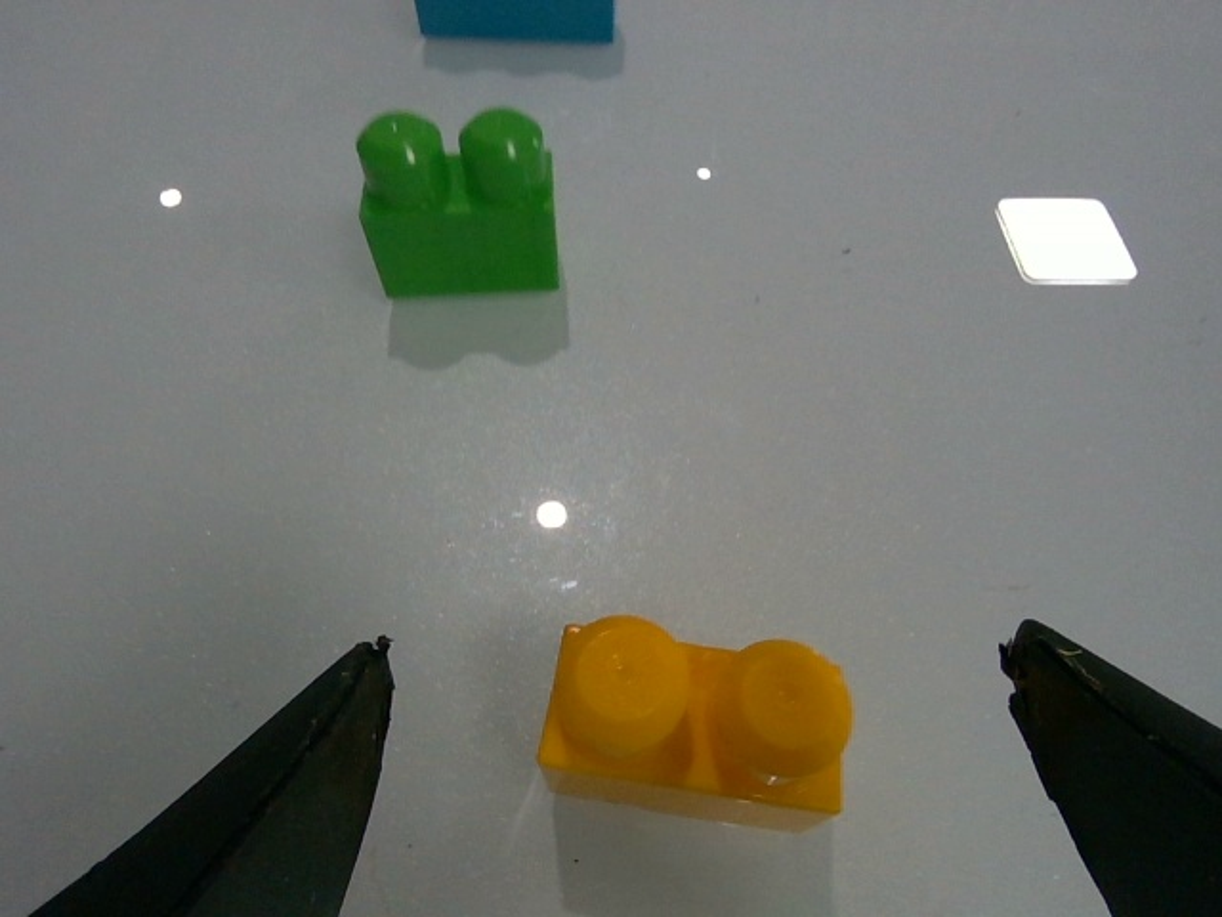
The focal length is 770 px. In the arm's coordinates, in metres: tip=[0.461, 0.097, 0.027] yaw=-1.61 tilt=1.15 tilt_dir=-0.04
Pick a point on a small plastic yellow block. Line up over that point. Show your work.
Small plastic yellow block: pixel (694, 723)
Where the gripper would land: (646, 745)
Error right in the image ≈ 0.011 m
Error up in the image ≈ 0.007 m
Image right, in the arm's axes = (cos(yaw), sin(yaw)) = (cos(-1.61), sin(-1.61)) = (-0.039, -0.999)
Image up, in the arm's axes = (-sin(yaw), cos(yaw)) = (0.999, -0.039)
Move = error right × image right + error up × image up = 0.011 × (-0.039, -0.999) + 0.007 × (0.999, -0.039) = (0.007, -0.011) m
Goal = tip + move = (0.461, 0.097) + (0.007, -0.011) = (0.468, 0.086) m
Length of the move = √(0.007² + (-0.011)²) = 0.013 m
Lined up before the move (within 0.02 m)? 0.013 < 0.02, so yes
